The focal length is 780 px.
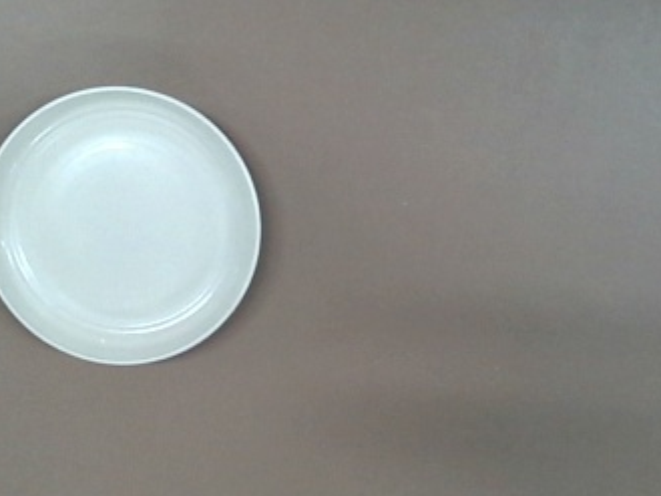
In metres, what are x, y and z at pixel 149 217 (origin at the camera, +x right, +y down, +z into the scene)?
(-0.132, -0.022, 0.558)

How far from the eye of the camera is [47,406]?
579mm

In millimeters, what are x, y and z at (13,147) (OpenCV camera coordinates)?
(-221, -70, 523)

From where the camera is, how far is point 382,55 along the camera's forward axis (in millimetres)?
564

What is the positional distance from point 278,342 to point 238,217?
103 millimetres

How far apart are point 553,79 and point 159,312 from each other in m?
0.334

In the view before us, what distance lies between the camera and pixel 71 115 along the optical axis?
0.531m

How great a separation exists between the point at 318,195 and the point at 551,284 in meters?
0.190

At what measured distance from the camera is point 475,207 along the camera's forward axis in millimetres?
590

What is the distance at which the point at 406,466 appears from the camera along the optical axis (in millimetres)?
617

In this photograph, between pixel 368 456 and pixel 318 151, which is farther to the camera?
pixel 368 456

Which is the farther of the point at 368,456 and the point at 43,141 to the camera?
the point at 368,456

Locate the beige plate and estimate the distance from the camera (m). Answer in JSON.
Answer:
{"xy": [119, 225], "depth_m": 0.557}

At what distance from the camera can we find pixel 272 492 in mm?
609

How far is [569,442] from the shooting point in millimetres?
629

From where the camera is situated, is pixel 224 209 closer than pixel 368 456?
Yes

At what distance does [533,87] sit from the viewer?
1.904ft

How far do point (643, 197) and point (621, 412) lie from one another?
169mm
